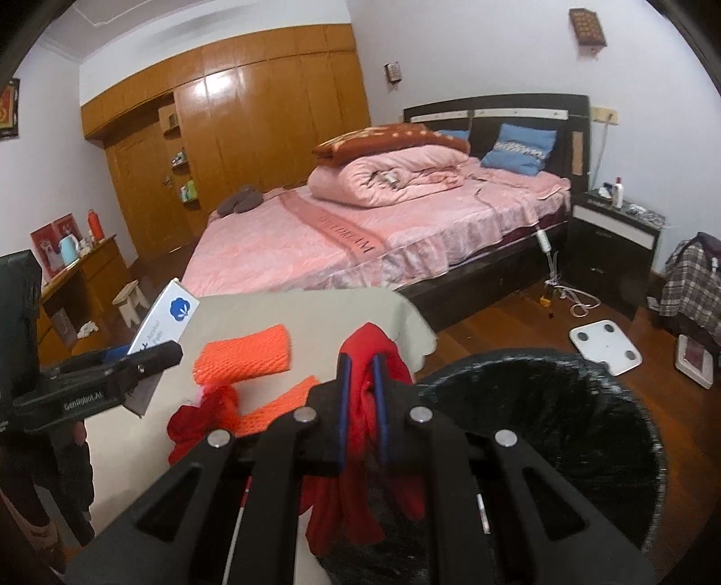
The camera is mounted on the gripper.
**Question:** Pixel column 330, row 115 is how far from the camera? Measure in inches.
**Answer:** 112.8 in from the camera.

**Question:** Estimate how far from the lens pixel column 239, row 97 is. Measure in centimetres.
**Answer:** Looks like 232.5 cm.

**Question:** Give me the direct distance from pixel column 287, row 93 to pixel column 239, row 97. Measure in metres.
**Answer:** Best guess: 0.564 m.

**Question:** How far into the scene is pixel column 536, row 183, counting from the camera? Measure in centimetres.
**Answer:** Looks like 114.3 cm.

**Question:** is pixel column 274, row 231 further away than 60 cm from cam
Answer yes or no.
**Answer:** Yes.

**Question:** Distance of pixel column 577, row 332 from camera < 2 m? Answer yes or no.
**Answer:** Yes.

